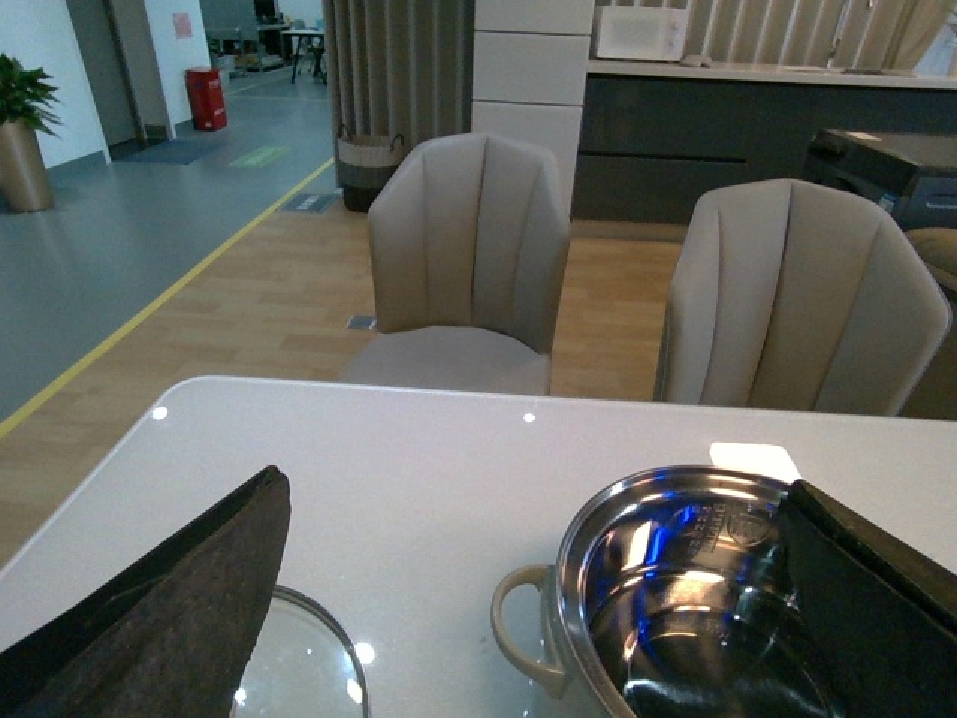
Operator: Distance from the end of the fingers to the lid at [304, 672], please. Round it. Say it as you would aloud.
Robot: Forty-two centimetres.
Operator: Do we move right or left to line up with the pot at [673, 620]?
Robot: Right.
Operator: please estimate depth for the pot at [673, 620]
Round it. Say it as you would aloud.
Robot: Forty-two centimetres.
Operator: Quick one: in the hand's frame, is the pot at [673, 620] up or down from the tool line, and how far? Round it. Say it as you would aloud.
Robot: Down: twenty-nine centimetres.
